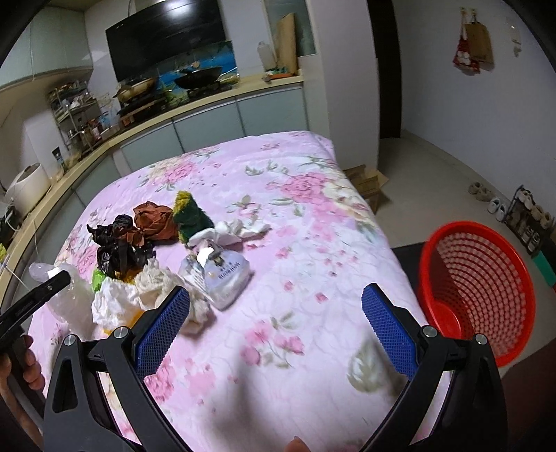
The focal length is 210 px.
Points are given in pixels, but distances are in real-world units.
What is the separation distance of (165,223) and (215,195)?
107mm

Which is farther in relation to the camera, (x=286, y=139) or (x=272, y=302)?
(x=286, y=139)

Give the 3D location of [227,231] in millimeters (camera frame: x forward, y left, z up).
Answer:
(220, 51, -3)

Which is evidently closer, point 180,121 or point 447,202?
point 180,121

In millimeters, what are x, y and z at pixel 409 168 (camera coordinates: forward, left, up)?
(1493, -1117, 498)

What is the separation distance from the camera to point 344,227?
0.230m

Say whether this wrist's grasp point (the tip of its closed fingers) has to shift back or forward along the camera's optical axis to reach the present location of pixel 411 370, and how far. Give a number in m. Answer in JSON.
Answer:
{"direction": "back", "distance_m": 0.076}

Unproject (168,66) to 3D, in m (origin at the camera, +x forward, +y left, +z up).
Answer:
(1.095, 0.807, 1.204)

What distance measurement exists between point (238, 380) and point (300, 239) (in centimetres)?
15.5

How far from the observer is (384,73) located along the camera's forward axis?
150.4 centimetres

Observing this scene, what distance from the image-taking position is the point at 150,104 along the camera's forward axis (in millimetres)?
937

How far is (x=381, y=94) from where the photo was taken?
1.663 meters

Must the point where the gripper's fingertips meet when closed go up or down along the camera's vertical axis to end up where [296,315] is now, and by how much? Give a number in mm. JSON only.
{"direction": "down", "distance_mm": 37}

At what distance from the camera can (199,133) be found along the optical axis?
1050 millimetres

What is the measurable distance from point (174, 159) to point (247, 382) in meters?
0.524

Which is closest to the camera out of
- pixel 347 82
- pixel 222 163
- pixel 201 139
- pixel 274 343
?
pixel 274 343

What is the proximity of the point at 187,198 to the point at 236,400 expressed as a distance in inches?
8.31

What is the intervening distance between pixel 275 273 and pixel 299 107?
1162mm

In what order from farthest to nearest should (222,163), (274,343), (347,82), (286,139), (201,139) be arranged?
(201,139) > (347,82) > (286,139) > (222,163) > (274,343)

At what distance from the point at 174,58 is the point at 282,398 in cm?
184.1

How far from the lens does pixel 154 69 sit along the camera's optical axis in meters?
1.066

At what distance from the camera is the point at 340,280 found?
0.184 meters

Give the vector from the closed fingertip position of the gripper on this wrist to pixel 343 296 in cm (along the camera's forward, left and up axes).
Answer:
(4.3, -5.7, -2.2)

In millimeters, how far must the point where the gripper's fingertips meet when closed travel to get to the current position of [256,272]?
86

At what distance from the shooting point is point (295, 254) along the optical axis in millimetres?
218

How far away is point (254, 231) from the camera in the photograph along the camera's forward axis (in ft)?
0.809
